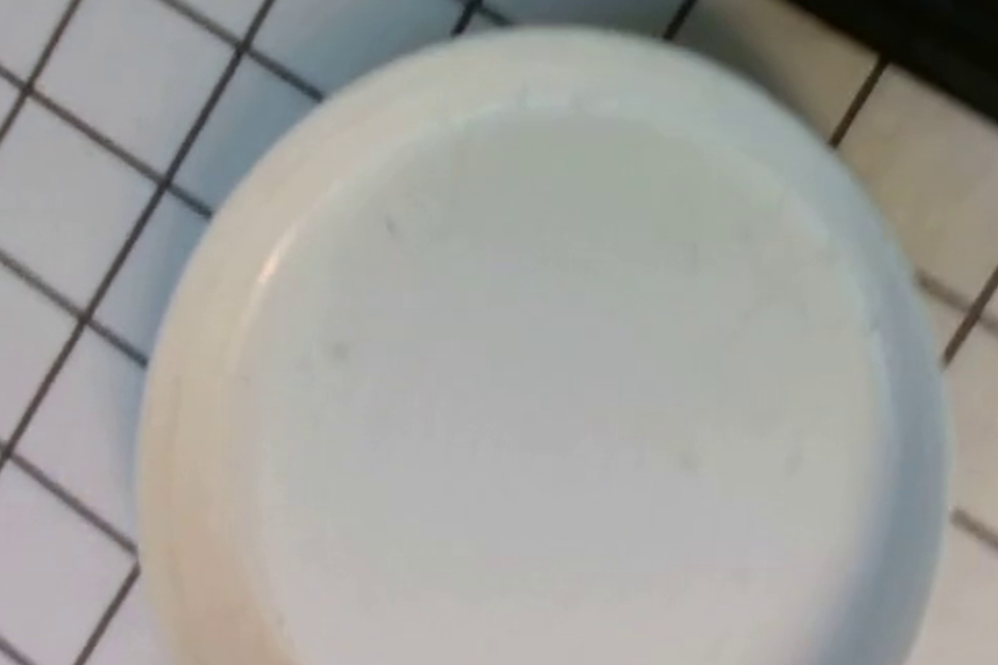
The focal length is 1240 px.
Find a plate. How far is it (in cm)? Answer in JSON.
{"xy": [546, 362], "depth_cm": 32.2}
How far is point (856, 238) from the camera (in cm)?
30.0
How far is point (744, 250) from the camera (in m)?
0.313
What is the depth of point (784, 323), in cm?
31.1
